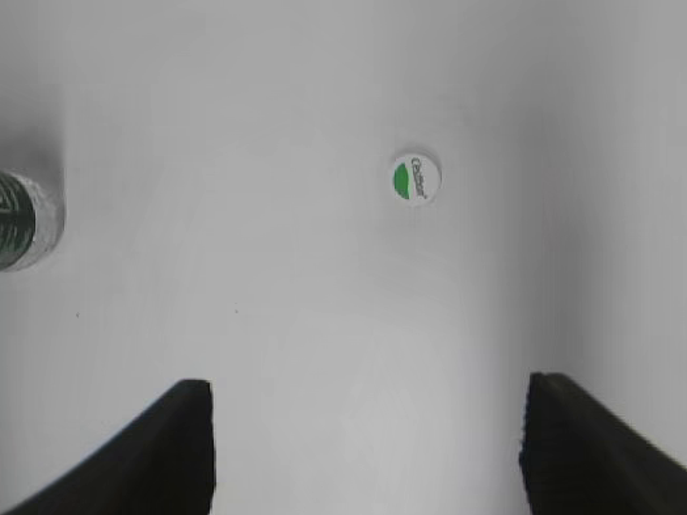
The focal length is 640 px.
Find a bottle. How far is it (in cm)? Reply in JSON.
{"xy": [8, 219], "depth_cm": 34.1}
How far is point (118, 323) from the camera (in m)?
0.397
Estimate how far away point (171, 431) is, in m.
0.098
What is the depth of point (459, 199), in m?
0.374
